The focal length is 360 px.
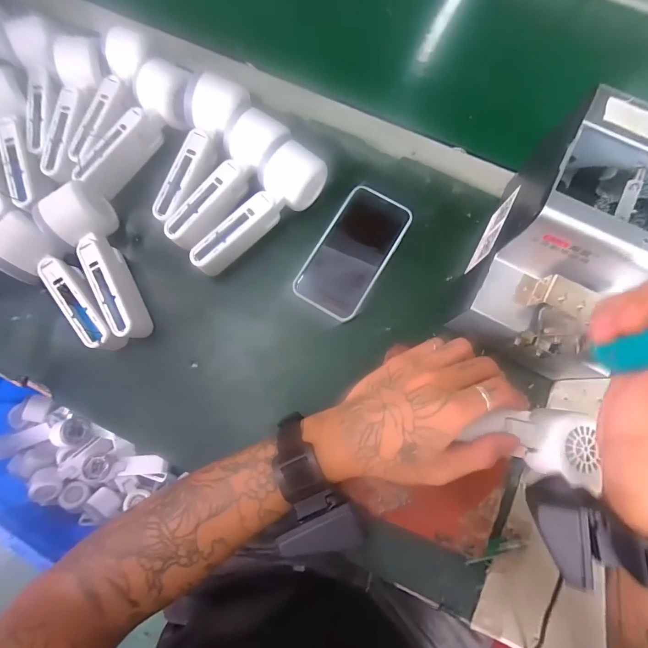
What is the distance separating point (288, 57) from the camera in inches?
48.51

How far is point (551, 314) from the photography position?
0.28 m

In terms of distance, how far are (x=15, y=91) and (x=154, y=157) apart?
142 millimetres

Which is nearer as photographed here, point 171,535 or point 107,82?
point 171,535

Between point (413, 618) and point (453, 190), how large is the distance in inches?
19.78

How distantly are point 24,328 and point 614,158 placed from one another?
1.817 ft

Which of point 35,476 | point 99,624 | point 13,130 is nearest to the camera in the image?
point 99,624

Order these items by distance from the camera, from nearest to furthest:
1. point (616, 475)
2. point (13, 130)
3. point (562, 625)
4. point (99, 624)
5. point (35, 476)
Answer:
point (616, 475)
point (99, 624)
point (562, 625)
point (13, 130)
point (35, 476)

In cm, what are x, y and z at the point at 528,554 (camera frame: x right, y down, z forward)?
(18.6, 20.9, 32.8)

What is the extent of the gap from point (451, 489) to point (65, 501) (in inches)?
32.26

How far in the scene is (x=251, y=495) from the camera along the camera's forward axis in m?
0.27

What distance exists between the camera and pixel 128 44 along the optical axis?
39.0cm

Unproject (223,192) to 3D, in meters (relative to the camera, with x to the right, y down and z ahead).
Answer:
(-0.103, -0.135, 0.369)

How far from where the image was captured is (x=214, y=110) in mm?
365

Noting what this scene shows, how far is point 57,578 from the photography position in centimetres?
26.2

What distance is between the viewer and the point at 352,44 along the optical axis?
123.5 cm

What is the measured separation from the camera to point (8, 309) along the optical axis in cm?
37.0

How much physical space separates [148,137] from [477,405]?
16.87 inches

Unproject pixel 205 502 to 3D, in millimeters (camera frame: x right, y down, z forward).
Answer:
(-91, 137, 276)

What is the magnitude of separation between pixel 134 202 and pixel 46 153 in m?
0.09

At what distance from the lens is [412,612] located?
0.43 meters

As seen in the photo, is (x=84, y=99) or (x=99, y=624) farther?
(x=84, y=99)

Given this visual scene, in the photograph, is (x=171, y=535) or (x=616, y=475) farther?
(x=171, y=535)
